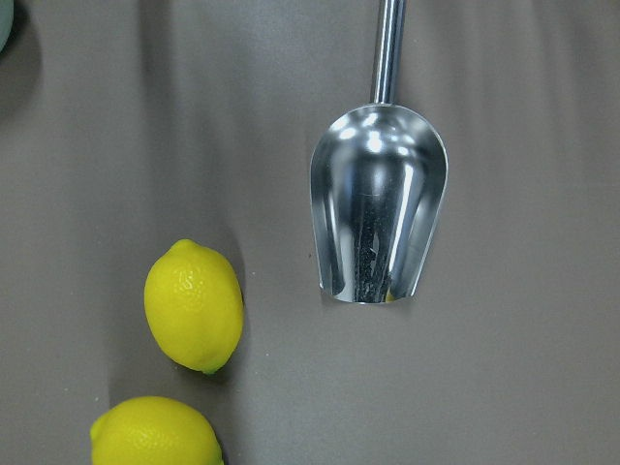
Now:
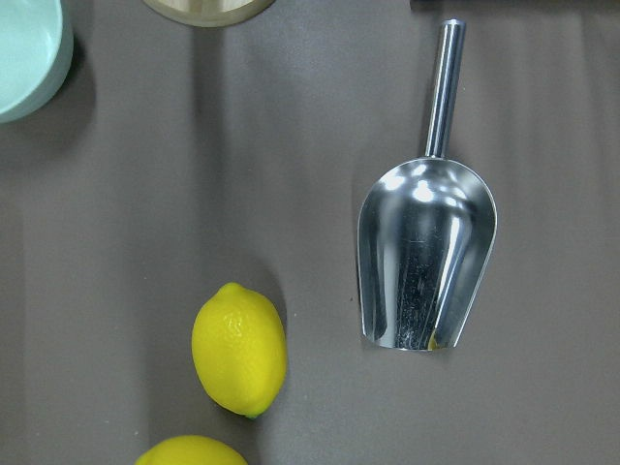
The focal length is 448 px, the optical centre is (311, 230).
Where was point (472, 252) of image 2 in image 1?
[425, 200]
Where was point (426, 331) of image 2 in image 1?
[385, 284]
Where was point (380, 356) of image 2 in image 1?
[340, 310]
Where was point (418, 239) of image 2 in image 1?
[374, 193]
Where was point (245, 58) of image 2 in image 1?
[193, 16]
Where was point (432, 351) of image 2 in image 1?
[391, 303]
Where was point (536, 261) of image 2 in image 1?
[492, 210]
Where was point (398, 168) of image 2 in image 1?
[347, 116]
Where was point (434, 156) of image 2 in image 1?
[383, 102]
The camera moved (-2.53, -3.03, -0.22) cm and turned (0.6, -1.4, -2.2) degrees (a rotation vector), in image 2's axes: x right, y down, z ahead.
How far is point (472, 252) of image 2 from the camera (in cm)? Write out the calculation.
Match in image 1: (425, 200)
Lens distortion: small
With the camera's turn undone = (425, 200) rotated by (-0.6, 1.4, 2.2) degrees = (438, 209)
Disparity in y = 209 - 252 = -43 px
Pixels from centre = 209 - 230 = -21 px
Depth = (focal length × move down - pixels from centre × move ahead) / disparity = (448 × (-3.03) - (-21) × (-0.22)) / (-43) = (-1357.44 - 4.62) / (-43) = -1362.06 / (-43) = 31.7 cm
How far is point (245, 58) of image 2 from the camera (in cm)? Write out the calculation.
Match in image 1: (193, 16)
Lens distortion: small
With the camera's turn undone = (193, 16) rotated by (-0.6, 1.4, 2.2) degrees = (213, 19)
Disparity in y = 19 - 58 = -39 px
Pixels from centre = 19 - 230 = -211 px
Depth = (focal length × move down - pixels from centre × move ahead) / disparity = (448 × (-3.03) - (-211) × (-0.22)) / (-39) = (-1357.44 - 46.42) / (-39) = -1403.86 / (-39) = 36.0 cm
